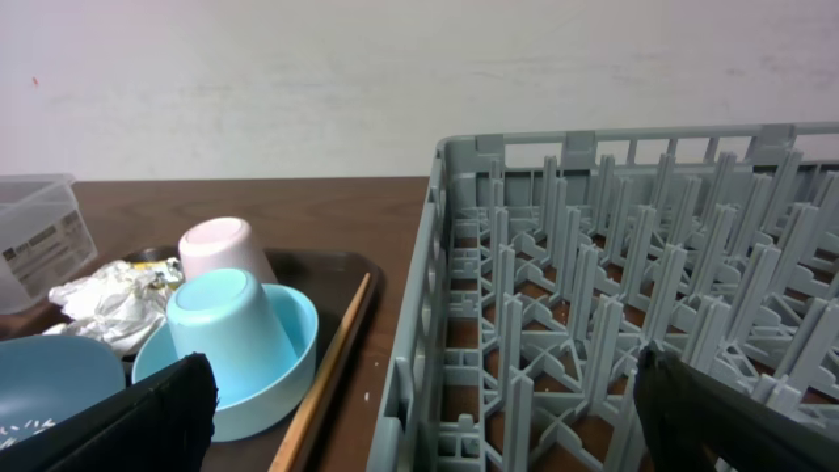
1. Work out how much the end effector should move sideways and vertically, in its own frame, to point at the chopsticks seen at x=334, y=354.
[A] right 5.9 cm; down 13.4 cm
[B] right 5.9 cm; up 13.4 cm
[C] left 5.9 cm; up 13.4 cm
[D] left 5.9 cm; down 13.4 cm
D
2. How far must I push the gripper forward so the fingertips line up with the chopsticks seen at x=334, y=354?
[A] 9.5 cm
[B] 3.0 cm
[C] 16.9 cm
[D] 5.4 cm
C
